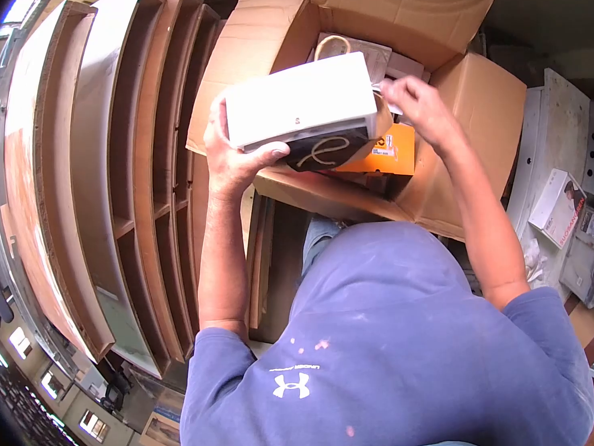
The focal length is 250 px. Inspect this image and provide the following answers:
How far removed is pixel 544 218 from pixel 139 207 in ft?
3.80

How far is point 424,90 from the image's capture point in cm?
26.5

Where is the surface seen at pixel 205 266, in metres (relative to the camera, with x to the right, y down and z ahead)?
(-0.142, 0.067, 0.359)

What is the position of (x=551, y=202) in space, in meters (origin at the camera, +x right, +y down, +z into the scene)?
(0.764, -0.056, 0.444)

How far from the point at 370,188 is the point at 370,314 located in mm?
536

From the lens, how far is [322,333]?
246 millimetres

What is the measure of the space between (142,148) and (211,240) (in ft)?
1.21

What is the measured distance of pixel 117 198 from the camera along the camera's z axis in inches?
21.14

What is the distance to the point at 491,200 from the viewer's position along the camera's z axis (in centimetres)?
24.7

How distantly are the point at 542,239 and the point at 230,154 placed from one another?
98.8 centimetres

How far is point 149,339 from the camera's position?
0.75m

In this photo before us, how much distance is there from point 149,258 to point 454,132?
29.53 inches

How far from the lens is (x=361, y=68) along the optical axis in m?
0.21

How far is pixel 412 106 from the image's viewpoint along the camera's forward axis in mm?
253

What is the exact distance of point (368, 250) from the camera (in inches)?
13.00

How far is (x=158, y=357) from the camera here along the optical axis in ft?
2.54

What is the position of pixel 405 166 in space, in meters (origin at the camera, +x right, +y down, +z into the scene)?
(0.263, -0.138, 0.551)
